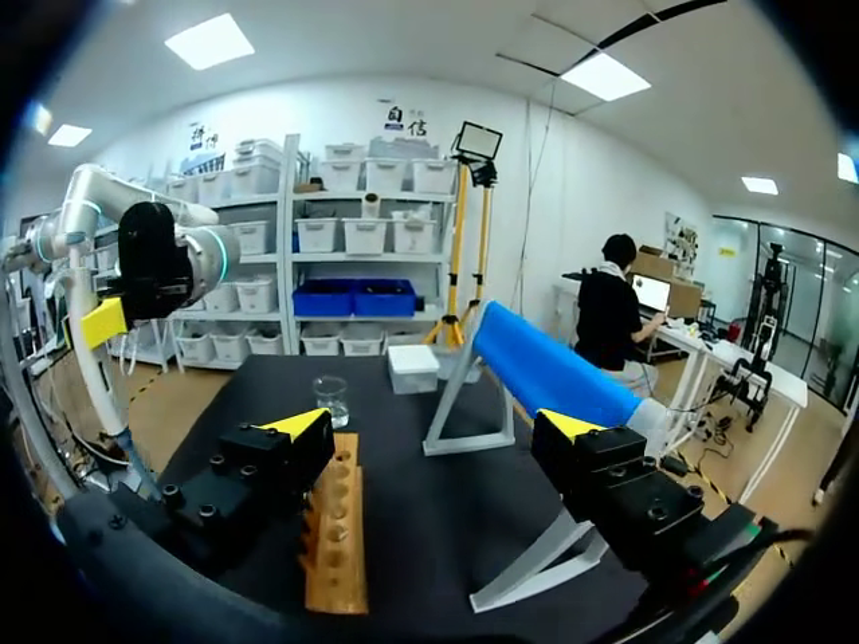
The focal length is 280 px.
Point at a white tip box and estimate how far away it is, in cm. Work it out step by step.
Location: (412, 365)
Edge pixels: (390, 370), (439, 367)
Size in the image = √((439 - 390)² + (370 - 367)²) = 49 px
Real size ≈ 11.0 cm
Distance = focal length · real size / size in the image = 280 · 11.0 / 49 = 62.9 cm
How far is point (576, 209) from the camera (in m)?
2.576
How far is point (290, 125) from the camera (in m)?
1.834
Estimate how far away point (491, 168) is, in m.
1.777
